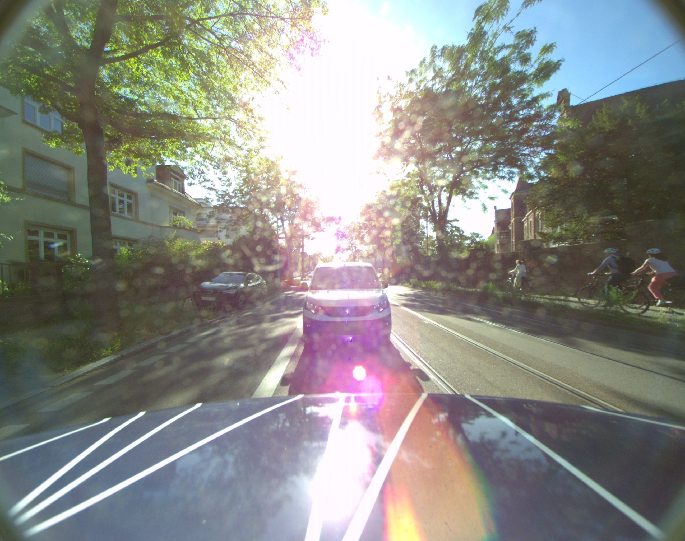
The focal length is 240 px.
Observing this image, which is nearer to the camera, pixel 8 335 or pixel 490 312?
pixel 8 335

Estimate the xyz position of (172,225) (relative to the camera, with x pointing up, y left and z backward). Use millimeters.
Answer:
(3816, 13688, -19218)

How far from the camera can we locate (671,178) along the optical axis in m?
10.1

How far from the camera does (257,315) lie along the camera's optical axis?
9.68 metres

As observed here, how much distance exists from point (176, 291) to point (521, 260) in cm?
1852

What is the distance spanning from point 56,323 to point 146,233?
12.2 m

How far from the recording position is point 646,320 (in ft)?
20.5

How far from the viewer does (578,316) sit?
7.21 metres

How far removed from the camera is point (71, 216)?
12.3 meters

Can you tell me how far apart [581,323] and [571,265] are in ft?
17.6

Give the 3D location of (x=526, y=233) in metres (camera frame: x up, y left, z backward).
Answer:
(8.25, -38.12, -50.08)

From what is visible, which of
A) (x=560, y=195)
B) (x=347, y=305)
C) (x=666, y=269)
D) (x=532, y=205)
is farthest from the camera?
(x=532, y=205)

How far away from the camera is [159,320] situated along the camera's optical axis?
6849mm

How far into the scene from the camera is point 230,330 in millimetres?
7303

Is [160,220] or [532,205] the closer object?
[532,205]

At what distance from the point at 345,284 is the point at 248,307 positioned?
25.8 feet

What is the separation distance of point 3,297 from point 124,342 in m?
4.06

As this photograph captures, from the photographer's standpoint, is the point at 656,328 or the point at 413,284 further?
the point at 413,284

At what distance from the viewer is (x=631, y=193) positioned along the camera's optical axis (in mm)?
10857

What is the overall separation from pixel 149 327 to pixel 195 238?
685 inches

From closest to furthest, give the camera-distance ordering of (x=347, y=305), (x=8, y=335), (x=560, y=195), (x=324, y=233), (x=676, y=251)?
(x=347, y=305)
(x=8, y=335)
(x=676, y=251)
(x=560, y=195)
(x=324, y=233)

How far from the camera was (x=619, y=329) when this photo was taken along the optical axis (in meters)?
5.91

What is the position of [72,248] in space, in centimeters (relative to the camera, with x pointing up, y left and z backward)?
(129, 1394, -1237)
